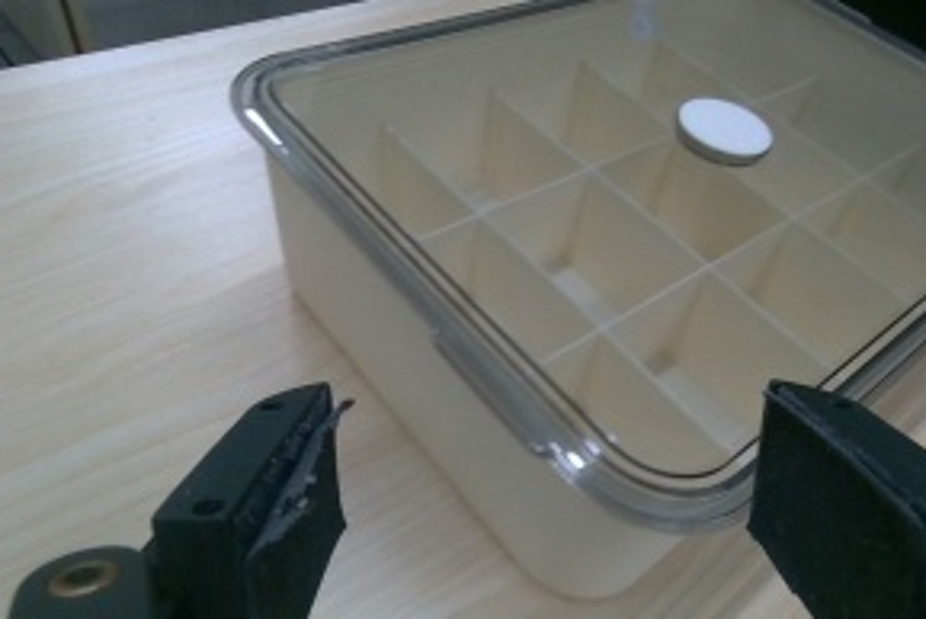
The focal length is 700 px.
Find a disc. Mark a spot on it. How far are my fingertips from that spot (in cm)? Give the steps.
Where the fingertips would meet: pixel (540, 431), depth ~ 11.4 cm
Disc: pixel (725, 133), depth ~ 24.9 cm
Forward = object depth - fingertip depth = 24.9 - 11.4 = 13.5 cm
Right of the fingertips ~ 7.8 cm
Down from the fingertips ~ -9.8 cm
Total distance = sqrt(forward**2 + right**2 + down**2) = sqrt(13.5**2 + 7.8**2 + (-9.8)**2) = 18.4 cm
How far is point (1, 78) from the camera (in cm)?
33.3
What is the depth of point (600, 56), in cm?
33.7
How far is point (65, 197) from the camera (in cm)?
29.1
